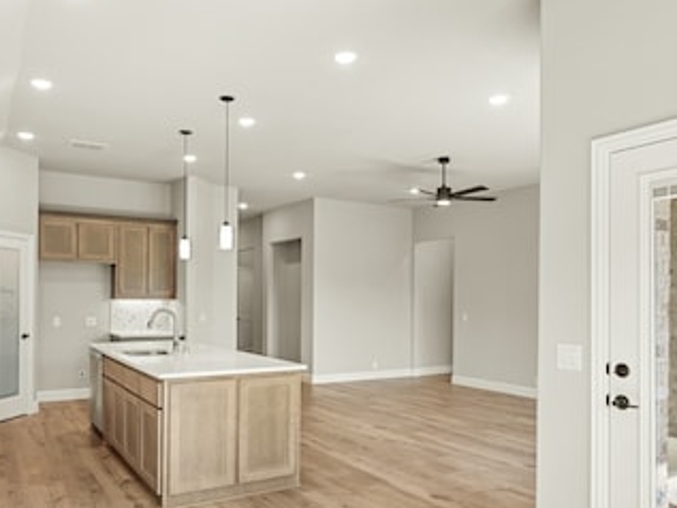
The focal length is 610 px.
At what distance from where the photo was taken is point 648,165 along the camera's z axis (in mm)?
2597

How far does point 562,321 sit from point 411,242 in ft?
24.9

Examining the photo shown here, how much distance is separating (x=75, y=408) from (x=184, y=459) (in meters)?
3.82

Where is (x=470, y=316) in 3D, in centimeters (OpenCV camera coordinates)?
(199, 99, 929)

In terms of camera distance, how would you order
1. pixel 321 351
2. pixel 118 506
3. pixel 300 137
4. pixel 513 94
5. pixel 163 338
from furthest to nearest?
pixel 321 351
pixel 163 338
pixel 300 137
pixel 513 94
pixel 118 506

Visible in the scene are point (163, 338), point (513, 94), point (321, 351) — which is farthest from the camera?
point (321, 351)

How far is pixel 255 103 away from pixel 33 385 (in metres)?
4.15

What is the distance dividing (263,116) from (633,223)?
353 cm

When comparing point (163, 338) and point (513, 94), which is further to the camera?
point (163, 338)

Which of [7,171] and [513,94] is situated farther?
[7,171]

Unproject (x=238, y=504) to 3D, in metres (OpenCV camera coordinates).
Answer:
(-0.66, 1.65, 3.85)

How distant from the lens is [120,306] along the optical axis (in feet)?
25.9

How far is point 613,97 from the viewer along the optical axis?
2.76 m

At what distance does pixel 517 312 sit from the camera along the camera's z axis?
8.57m

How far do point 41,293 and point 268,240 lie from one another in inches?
170

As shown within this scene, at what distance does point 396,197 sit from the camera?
9.43 m

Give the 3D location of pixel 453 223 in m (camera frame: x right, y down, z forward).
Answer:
(1.78, -0.45, 9.68)

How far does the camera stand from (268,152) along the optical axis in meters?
6.71

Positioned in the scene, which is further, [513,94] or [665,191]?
[513,94]

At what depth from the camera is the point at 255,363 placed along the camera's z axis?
427 cm

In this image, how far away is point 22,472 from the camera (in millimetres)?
4443

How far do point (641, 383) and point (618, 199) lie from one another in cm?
79

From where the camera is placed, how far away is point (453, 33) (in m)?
3.78
